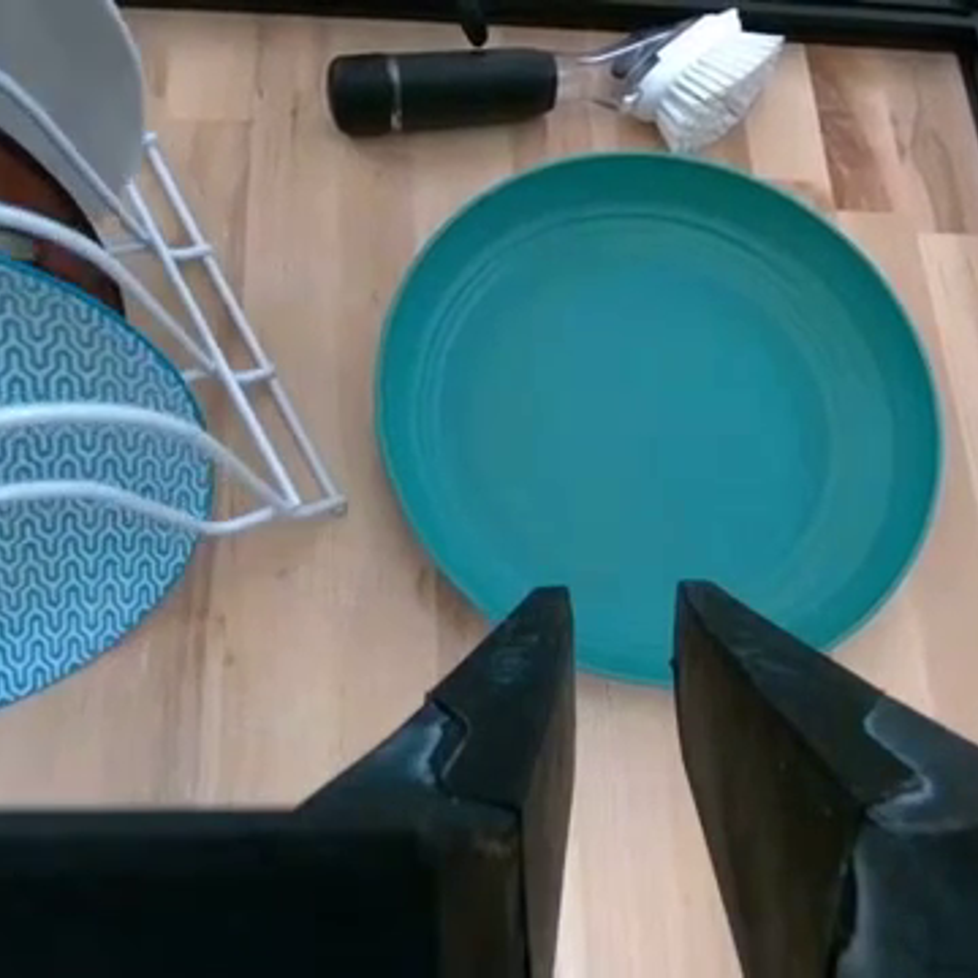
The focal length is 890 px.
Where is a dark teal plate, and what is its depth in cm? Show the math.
Location: (656, 395)
Endpoints: (389, 470), (922, 355)
Size in the image = √((922 − 389)² + (470 − 355)²) = 545 px
Real size ≈ 25.1 cm
Depth = focal length × real size ÷ size in the image = 890 × 25.1 ÷ 545 = 41.0 cm
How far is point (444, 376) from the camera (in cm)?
40.2
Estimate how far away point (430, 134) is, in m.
0.459
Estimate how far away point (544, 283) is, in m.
0.424
